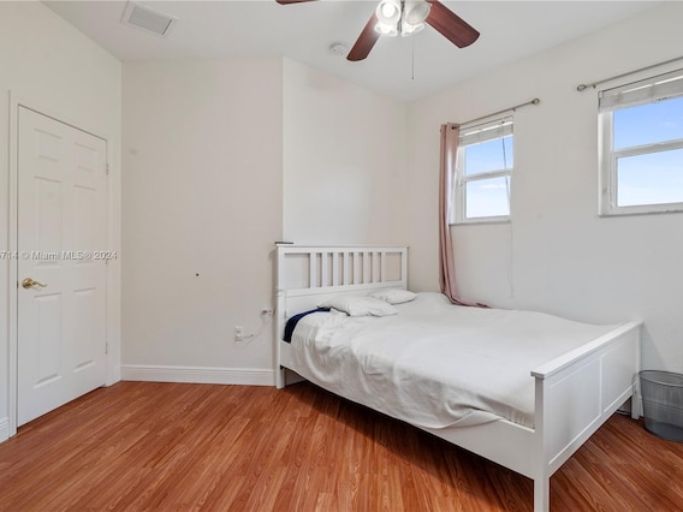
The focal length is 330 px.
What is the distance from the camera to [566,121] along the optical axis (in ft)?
8.44

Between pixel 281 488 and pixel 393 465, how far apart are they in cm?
58

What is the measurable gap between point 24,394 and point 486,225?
3.76 m

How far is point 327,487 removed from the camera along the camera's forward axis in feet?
5.13

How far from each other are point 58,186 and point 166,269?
95 cm

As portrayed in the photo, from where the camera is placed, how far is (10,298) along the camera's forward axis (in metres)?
2.08

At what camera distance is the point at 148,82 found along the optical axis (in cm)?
290

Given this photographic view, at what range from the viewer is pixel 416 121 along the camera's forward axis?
3702 millimetres

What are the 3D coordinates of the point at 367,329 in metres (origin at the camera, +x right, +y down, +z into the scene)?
(0.19, 0.53, 2.34)

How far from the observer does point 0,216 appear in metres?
2.02

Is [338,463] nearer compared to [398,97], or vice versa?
[338,463]

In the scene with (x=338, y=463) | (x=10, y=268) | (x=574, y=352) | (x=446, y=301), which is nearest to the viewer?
(x=574, y=352)

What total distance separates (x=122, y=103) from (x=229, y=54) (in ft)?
3.43

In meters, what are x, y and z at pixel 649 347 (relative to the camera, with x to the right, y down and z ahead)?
(2.12, 0.63, 2.20)

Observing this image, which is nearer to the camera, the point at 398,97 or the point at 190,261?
the point at 190,261

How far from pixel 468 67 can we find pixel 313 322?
2689 mm

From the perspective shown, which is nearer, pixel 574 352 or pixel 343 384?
pixel 574 352

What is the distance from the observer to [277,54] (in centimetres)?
284

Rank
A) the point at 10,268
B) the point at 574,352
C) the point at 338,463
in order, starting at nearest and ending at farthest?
the point at 574,352
the point at 338,463
the point at 10,268

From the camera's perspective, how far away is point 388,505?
4.72 feet

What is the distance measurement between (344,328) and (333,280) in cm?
78

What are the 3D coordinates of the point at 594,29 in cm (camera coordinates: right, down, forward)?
(190, -170, 240)

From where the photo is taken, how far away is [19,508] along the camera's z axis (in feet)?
4.76
